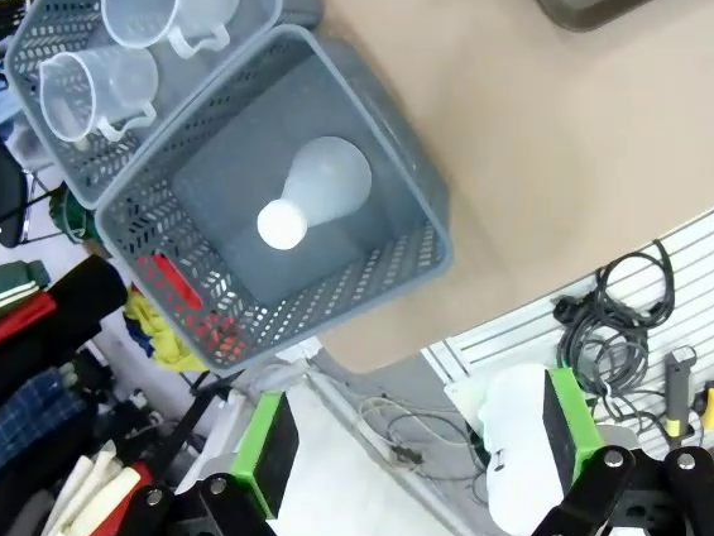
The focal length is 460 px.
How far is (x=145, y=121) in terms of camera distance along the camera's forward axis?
458 millimetres

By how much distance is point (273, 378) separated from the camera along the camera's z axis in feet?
6.254

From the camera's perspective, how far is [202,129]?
1.369 ft

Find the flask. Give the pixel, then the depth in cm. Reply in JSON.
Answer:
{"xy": [311, 194], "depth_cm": 38.5}

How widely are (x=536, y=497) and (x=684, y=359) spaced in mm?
317

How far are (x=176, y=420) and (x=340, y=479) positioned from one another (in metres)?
1.105

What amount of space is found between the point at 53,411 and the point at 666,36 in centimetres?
149.1

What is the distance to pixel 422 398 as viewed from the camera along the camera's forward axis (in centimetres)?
179.1

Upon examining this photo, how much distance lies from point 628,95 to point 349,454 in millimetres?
1774

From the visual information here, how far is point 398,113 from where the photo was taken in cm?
41.7

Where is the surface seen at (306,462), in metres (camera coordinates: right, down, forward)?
(-0.196, 0.736, 1.635)

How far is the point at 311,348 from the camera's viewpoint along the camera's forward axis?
1774mm

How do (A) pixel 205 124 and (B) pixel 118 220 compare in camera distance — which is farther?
(B) pixel 118 220

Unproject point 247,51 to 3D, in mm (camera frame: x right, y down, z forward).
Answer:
(-82, -159, 307)

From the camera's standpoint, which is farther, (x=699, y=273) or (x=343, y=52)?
(x=699, y=273)

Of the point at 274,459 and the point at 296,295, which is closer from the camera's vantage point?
the point at 274,459

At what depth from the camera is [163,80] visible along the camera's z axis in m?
0.465

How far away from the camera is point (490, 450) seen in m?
0.620

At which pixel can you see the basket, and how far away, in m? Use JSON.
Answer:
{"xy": [384, 132], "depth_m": 0.328}
